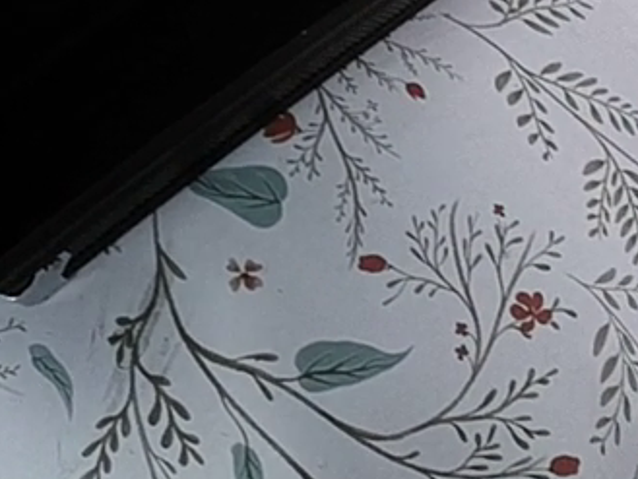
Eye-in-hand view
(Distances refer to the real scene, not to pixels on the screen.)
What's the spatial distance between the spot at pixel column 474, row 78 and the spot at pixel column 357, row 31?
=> 46 mm
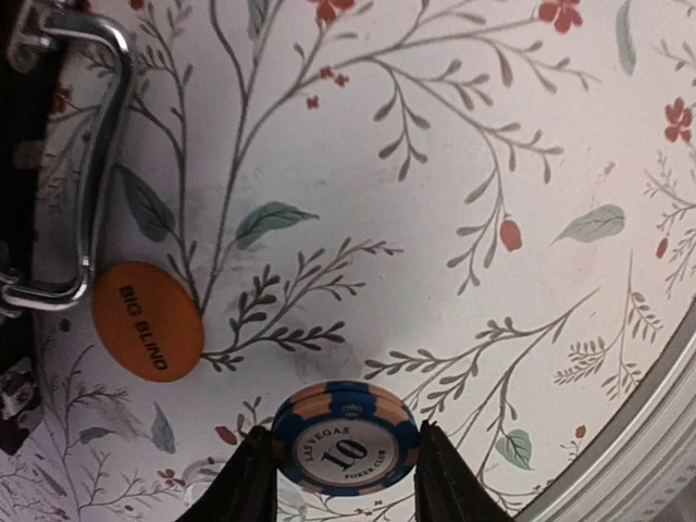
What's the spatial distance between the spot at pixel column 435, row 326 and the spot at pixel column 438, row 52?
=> 86 mm
